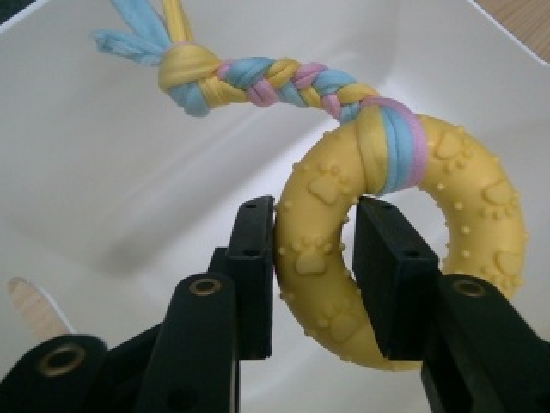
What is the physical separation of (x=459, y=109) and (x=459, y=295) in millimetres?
215

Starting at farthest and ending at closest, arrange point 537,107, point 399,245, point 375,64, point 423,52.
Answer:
point 375,64, point 423,52, point 537,107, point 399,245

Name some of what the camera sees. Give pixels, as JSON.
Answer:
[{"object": "yellow ring", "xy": [471, 219]}]

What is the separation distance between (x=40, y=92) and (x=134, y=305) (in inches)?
5.63

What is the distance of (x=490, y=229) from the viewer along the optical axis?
3.59 inches

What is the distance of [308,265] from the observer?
0.09 metres

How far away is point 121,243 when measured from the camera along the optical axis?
24.2 cm

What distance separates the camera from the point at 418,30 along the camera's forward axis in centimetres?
23.0

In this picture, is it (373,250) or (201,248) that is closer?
(373,250)

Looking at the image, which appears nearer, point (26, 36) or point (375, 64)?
point (26, 36)

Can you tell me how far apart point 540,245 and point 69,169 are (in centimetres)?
28.2

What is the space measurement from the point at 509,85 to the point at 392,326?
0.20 metres

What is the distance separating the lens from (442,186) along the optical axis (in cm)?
9.4

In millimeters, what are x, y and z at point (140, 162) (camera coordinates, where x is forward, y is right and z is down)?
(225, -81, -26)

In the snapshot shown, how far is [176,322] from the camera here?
6.1cm

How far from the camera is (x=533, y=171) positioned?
229 mm

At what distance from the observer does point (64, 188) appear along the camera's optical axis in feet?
0.62

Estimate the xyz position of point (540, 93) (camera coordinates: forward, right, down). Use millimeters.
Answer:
(198, 143, -61)
